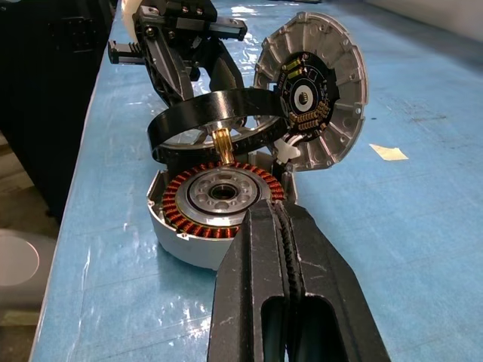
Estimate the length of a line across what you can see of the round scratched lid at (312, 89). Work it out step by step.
Real span ~ 8.4 cm
Edge pixels: (293, 17), (333, 163)
Span in the image = sqrt((333 - 293)**2 + (163 - 17)**2) = 151 px
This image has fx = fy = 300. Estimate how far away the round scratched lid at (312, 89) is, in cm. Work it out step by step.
Distance from the camera = focal length * real span / span in the image = 300 * 8.4 / 151 = 16.7 cm
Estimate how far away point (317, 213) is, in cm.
21.8
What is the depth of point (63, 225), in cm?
20.5
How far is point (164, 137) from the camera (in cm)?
15.0
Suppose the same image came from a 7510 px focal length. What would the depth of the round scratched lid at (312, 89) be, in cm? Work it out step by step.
Distance from the camera = focal length * real span / span in the image = 7510 * 8.4 / 151 = 417.8 cm
